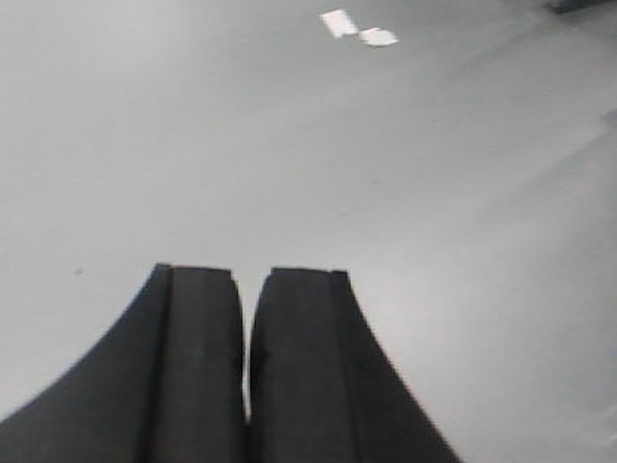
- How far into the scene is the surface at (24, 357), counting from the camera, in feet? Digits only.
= 3.5
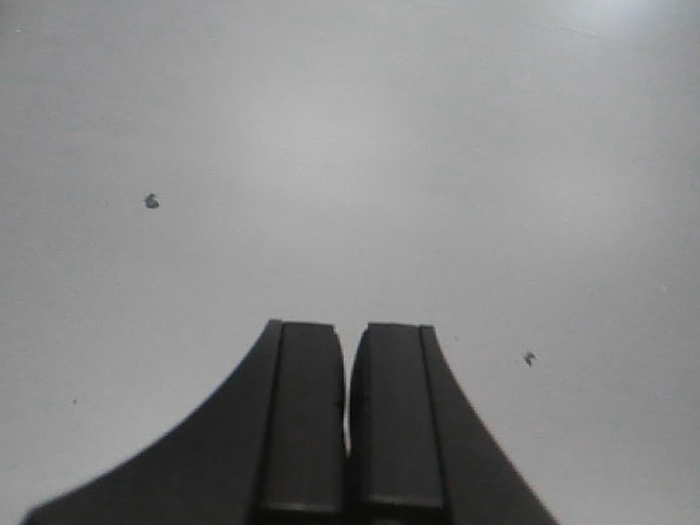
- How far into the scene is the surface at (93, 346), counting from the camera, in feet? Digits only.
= 3.8
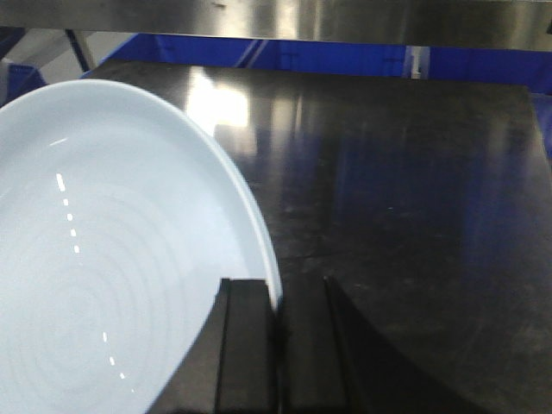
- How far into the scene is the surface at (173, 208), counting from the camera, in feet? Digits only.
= 0.5
